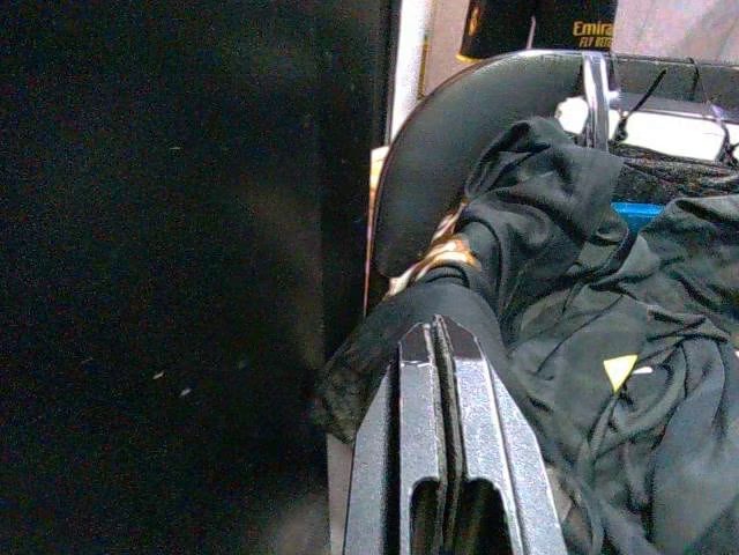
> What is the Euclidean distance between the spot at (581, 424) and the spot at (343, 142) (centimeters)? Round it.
around 20 centimeters
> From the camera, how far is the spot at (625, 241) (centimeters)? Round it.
around 29 centimeters
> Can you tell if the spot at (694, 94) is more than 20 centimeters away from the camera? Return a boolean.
true
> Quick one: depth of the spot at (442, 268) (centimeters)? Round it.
around 23 centimeters
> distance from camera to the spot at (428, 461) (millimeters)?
around 70 millimeters
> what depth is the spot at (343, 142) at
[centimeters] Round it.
around 27 centimeters
